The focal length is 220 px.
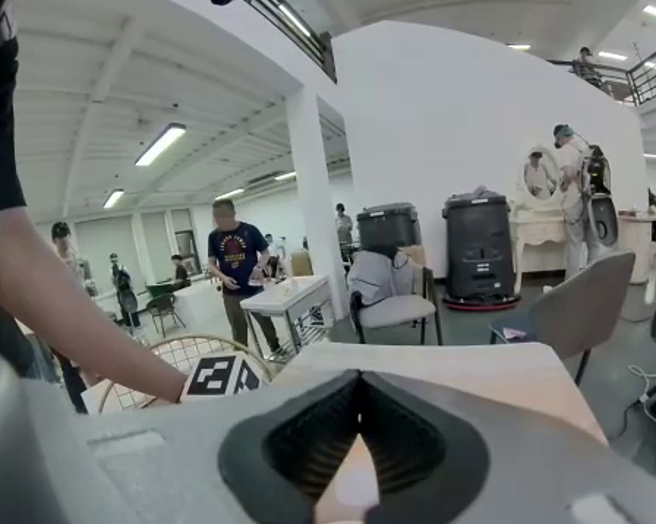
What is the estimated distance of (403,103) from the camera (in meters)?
2.240

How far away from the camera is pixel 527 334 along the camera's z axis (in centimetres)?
65.2

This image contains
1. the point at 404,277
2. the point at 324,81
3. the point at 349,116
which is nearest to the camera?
the point at 404,277

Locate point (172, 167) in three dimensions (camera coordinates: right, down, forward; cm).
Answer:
(-290.9, -171.1, 357.5)

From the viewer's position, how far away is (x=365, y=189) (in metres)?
2.693

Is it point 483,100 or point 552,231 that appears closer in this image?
point 552,231

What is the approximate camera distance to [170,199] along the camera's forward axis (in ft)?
15.460

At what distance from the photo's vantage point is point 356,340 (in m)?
1.798

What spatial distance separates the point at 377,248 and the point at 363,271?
0.686ft

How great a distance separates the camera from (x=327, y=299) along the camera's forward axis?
2.092 meters

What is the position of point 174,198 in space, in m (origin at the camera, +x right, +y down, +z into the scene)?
(-3.654, -1.486, 4.750)

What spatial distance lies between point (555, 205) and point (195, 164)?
511.5cm

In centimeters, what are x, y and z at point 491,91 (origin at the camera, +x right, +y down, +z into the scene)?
(181.5, -201.1, 176.5)

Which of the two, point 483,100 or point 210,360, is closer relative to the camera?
point 210,360

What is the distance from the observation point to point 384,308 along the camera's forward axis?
127.6 cm

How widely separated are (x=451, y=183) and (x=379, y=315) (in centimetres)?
196.1

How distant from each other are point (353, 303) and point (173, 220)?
18.355 feet

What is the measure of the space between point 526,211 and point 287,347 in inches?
114.34

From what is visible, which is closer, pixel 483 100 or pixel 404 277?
pixel 404 277

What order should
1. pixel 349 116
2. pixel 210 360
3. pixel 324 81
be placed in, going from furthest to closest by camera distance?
pixel 349 116 → pixel 324 81 → pixel 210 360

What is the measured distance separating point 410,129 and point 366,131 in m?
0.547

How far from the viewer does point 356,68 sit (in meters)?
2.368

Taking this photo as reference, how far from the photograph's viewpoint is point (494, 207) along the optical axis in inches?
58.93
